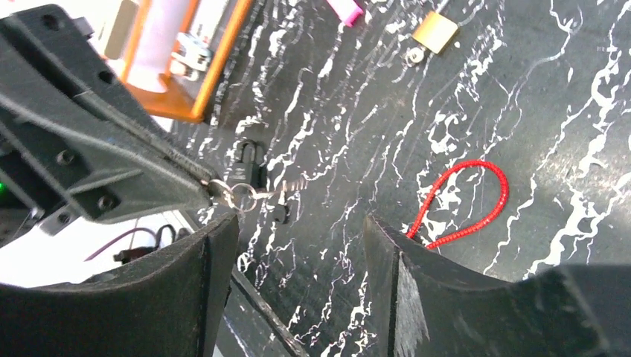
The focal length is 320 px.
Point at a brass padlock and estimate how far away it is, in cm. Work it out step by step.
Location: (435, 31)
Edges: (422, 22), (449, 42)
Apparent span = sqrt((449 - 422)^2 + (42 - 22)^2) = 34 px
Real span: about 3.6 cm
Distance from the camera = focal length * real span / apparent span = 320 * 3.6 / 34 = 33.9 cm
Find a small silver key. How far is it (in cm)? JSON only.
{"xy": [281, 201], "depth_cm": 47.1}
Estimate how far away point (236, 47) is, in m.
0.570
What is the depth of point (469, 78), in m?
0.313
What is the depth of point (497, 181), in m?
0.292
